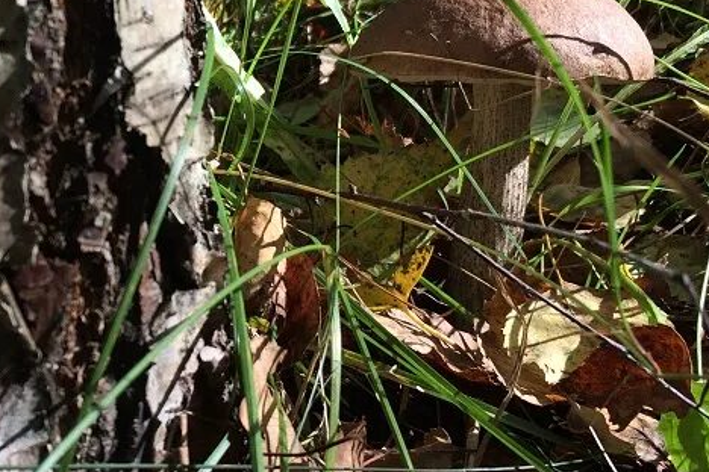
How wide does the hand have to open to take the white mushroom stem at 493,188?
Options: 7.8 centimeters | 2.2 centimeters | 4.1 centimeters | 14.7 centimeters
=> 2.2 centimeters
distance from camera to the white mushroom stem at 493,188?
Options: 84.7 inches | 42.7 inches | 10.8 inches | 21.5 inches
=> 21.5 inches
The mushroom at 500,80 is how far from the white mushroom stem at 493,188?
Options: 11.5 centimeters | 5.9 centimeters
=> 5.9 centimeters
